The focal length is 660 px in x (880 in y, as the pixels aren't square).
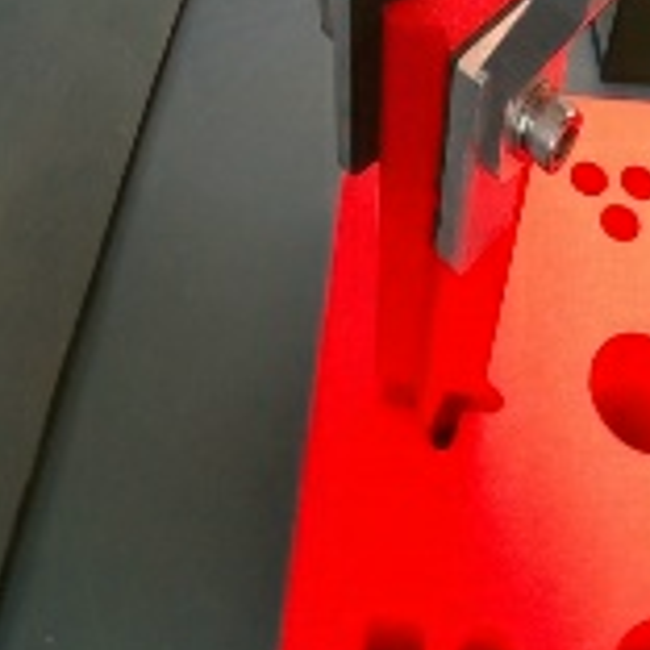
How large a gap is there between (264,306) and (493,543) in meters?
0.145

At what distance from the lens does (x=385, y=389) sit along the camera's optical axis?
0.210 metres

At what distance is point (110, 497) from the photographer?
261mm

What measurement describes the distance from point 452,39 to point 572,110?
0.028m

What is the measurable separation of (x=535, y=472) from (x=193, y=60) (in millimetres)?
277

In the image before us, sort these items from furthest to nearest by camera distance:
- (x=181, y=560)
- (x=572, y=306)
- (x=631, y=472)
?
(x=181, y=560)
(x=572, y=306)
(x=631, y=472)

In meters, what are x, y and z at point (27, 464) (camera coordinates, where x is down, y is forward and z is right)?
(0.040, 0.260, -0.114)

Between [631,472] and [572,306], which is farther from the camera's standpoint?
[572,306]

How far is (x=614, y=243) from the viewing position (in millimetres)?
236

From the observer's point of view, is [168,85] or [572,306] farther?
[168,85]

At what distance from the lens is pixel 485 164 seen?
123mm

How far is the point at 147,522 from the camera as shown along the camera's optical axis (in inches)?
10.05

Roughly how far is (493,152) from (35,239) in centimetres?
22.7

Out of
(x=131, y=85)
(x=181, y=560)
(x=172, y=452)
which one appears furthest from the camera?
(x=131, y=85)

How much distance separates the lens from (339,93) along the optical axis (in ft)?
0.467

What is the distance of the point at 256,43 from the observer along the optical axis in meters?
0.388

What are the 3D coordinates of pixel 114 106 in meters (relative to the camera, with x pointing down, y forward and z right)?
(-0.084, 0.340, -0.106)

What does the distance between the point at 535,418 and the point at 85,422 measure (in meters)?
0.181

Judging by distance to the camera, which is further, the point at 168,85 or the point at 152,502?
the point at 168,85

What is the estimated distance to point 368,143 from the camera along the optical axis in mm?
151

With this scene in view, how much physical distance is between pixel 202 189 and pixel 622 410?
213 mm

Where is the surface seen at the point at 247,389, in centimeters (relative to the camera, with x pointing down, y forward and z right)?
(2.0, 27.9, -3.2)

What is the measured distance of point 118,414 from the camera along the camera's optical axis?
0.278 metres
